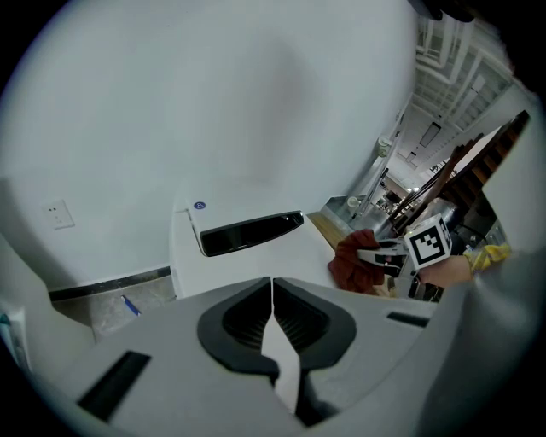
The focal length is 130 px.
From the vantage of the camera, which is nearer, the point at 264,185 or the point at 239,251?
the point at 239,251

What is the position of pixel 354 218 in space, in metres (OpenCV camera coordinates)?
(0.983, 0.018, 1.385)

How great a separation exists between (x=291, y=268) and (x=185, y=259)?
0.198m

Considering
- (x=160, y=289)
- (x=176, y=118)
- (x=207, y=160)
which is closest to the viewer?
(x=176, y=118)

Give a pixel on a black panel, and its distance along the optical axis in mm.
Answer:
(252, 232), 250 mm

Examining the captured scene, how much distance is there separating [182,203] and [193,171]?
0.456 ft

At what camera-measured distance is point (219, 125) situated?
267 millimetres

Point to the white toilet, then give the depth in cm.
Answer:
(247, 256), 22.4 cm

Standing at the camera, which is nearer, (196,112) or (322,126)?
(196,112)

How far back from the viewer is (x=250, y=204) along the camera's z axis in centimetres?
29.3

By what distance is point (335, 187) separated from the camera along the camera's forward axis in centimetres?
114.6

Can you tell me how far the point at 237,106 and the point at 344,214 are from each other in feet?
4.748

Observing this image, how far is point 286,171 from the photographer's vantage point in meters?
0.553

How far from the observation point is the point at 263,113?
308 mm

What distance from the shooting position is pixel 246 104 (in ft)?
0.863

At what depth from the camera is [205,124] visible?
0.798 feet

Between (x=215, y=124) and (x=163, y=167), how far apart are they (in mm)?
165

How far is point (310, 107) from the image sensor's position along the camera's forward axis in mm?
373

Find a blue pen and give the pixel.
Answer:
(129, 305)

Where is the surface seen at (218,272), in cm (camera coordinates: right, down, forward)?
(-8.1, 8.4, 17.9)
